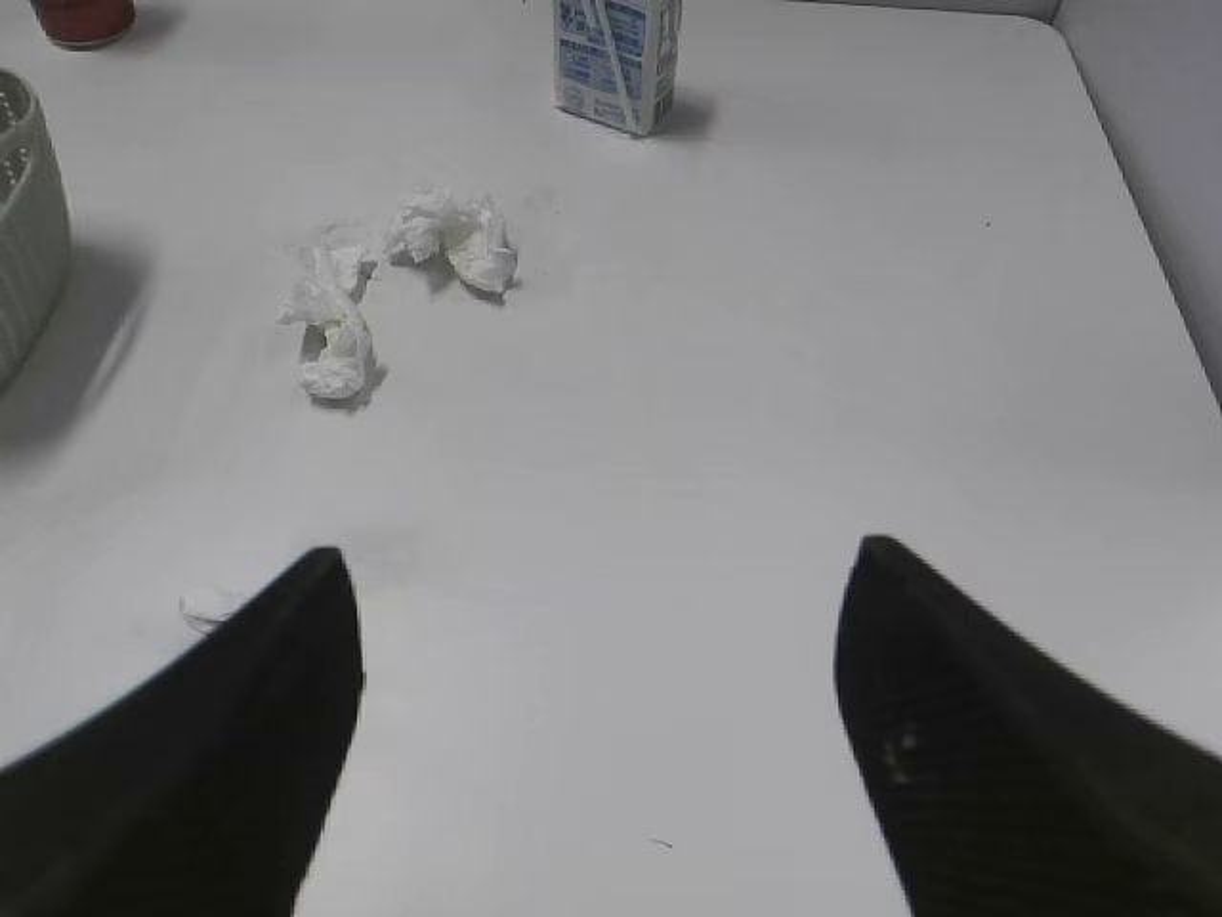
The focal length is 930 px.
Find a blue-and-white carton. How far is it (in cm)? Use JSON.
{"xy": [615, 60], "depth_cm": 51.3}
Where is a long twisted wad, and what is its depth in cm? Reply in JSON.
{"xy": [338, 295], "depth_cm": 46.0}
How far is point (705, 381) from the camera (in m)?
0.431
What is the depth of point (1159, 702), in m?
0.339
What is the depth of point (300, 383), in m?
0.425
